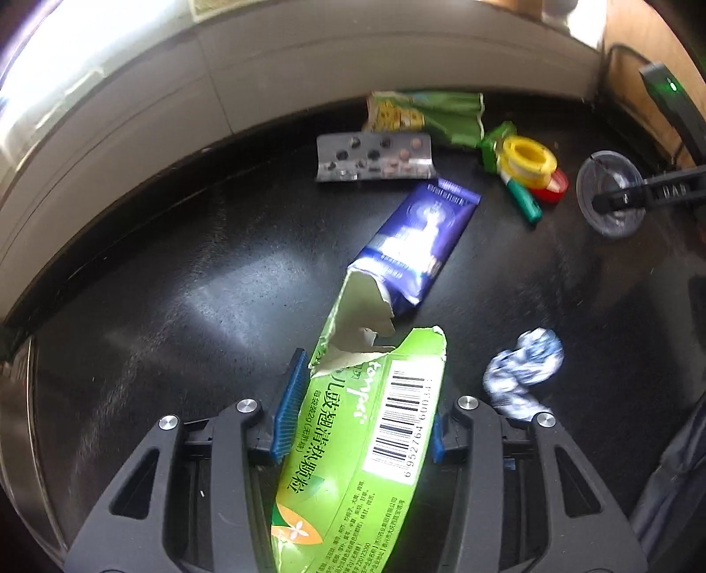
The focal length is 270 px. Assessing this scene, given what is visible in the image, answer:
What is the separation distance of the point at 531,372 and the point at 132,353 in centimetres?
29.5

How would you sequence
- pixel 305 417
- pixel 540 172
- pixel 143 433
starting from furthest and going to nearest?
1. pixel 540 172
2. pixel 143 433
3. pixel 305 417

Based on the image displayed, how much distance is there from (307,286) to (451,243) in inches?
4.25

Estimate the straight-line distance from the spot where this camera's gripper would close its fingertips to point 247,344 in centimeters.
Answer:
8.6

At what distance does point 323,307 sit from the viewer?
0.601 feet

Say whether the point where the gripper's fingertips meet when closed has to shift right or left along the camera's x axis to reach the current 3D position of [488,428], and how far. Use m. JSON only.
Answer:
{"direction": "right", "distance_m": 0.041}

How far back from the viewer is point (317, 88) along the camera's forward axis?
22.0 cm

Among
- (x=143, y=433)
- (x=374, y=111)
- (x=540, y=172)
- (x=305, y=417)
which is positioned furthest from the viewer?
(x=374, y=111)

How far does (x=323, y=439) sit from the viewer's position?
90 mm

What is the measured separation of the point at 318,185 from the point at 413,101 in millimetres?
127

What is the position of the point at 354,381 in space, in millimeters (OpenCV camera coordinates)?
(0, 36, 102)

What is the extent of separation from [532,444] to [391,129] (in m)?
0.256

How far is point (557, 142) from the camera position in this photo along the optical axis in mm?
265

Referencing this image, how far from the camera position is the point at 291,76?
20.1cm

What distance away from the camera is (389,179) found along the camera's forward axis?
0.235 m

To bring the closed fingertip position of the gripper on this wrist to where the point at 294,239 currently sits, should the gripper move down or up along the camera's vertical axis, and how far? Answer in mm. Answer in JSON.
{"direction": "up", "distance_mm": 74}

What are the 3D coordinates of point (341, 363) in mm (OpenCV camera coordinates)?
(-5, 31, 110)

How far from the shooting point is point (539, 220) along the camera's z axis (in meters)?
0.195

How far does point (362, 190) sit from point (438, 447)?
211 mm

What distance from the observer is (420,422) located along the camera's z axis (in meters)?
0.084

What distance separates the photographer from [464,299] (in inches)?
6.93

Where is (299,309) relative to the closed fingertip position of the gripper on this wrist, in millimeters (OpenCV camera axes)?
(-37, -21, 54)

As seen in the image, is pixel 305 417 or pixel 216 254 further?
pixel 216 254

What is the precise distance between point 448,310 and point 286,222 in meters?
0.147

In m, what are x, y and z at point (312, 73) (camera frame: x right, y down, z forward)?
(-0.041, -0.213, 0.205)

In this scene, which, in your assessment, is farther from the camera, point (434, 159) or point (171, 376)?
point (434, 159)

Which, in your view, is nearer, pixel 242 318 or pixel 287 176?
pixel 242 318
